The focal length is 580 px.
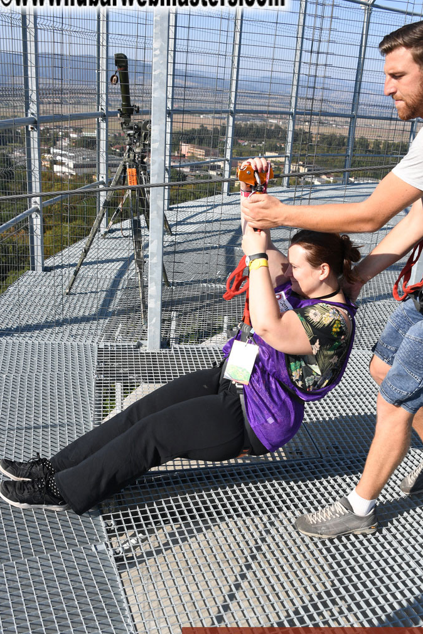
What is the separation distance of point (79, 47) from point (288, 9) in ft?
7.74

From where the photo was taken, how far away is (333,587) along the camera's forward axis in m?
1.80

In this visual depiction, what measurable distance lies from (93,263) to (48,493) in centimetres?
310

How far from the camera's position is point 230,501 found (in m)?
2.16

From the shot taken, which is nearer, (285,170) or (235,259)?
(235,259)

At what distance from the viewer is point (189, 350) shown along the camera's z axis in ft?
11.1

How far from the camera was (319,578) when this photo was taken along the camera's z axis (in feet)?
6.02

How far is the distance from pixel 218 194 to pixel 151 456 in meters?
5.81

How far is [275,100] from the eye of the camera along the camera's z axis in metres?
5.11

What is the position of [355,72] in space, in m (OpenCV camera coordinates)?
(1.76, -2.99, 7.22)

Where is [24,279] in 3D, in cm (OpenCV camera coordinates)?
(-141, -28, 446)

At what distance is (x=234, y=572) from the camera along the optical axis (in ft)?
6.00

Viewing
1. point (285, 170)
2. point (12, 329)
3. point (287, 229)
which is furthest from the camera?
point (285, 170)

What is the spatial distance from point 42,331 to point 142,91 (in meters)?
2.20

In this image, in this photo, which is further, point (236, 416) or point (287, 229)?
point (287, 229)

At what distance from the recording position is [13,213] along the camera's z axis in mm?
4371

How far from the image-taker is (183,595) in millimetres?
1743

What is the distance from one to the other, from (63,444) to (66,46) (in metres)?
3.26

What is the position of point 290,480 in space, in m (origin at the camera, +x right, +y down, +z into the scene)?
(0.32, 0.66, 2.32)

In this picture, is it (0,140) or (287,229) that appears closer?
(0,140)

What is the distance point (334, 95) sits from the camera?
716 cm

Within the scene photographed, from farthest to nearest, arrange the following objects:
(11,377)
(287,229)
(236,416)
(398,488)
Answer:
(287,229) → (11,377) → (398,488) → (236,416)

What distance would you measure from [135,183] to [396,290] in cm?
243
